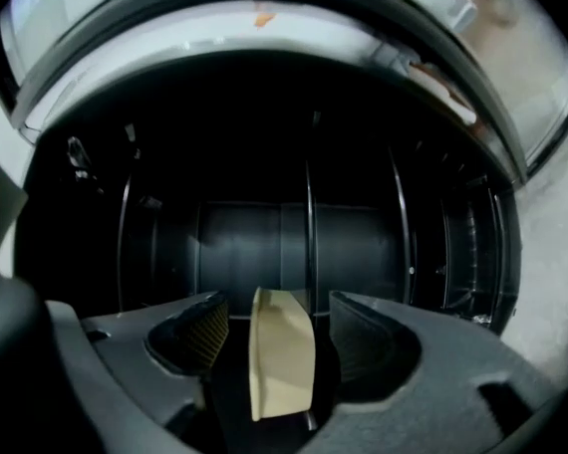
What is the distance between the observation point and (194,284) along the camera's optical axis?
325 millimetres

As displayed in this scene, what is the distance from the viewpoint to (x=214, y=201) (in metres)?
0.36

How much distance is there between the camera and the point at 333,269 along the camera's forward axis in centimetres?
36.2

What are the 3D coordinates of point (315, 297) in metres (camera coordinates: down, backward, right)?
(0.171, -0.346, 0.077)

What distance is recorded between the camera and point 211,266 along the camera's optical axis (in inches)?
13.35

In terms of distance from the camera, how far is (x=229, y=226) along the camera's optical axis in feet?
1.17

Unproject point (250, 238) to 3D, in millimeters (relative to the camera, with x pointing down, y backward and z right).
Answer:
(28, -361, -82)

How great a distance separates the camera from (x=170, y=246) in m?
0.32

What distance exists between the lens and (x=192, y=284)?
0.32 meters

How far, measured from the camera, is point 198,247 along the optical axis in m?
0.34

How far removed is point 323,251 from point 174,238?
0.38 meters

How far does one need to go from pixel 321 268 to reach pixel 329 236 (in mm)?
81

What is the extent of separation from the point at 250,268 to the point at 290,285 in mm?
106

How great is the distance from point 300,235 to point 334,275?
0.432ft
